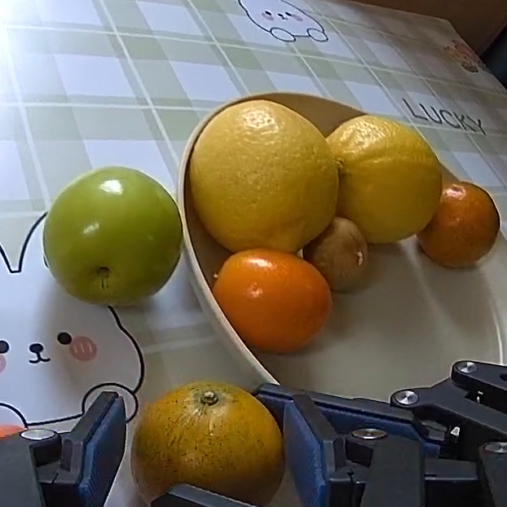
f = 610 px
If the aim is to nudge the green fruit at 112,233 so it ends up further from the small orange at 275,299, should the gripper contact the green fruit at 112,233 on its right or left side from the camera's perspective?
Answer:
right
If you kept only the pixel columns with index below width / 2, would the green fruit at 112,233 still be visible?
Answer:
yes
